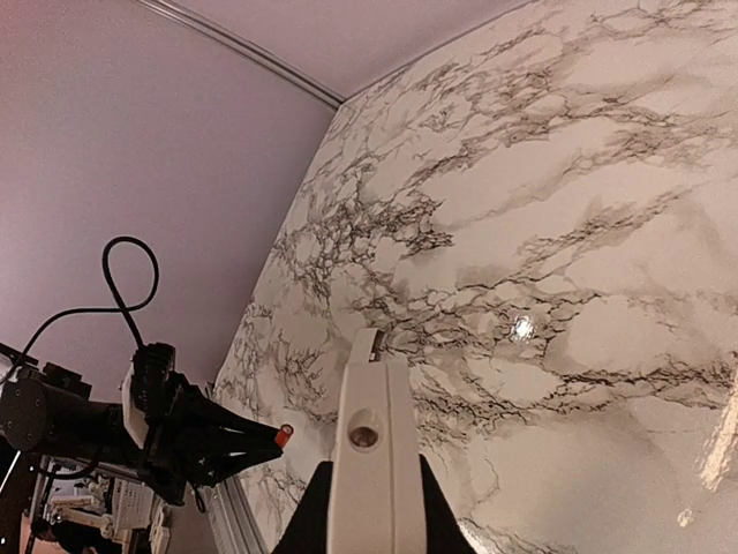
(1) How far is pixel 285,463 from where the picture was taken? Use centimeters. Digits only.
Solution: 41.9
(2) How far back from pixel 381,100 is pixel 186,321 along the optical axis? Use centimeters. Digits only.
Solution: 16.5
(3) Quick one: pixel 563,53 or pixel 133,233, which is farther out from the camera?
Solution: pixel 133,233
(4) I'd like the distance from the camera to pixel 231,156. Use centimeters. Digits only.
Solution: 81.4
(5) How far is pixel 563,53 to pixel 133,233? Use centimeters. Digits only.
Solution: 80.1
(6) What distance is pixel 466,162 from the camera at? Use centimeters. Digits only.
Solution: 36.3
